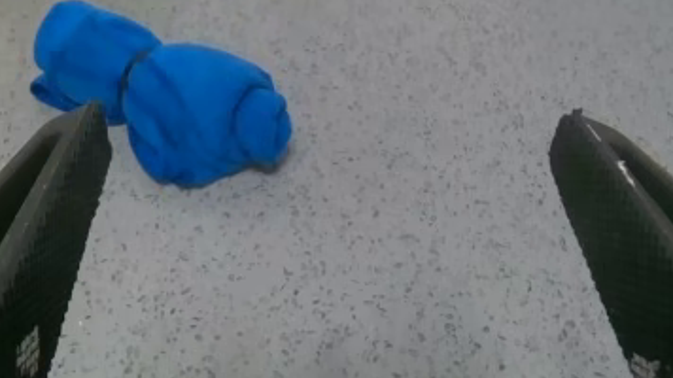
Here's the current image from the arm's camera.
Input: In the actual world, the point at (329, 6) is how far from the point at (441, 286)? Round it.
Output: That's roughly 10 inches.
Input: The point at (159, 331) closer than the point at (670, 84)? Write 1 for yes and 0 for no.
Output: 1
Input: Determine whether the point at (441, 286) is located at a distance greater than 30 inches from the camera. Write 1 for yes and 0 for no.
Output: 0
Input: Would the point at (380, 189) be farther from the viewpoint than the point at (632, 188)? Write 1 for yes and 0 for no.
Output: 1
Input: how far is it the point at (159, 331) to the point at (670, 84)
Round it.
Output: They're about 15 inches apart.
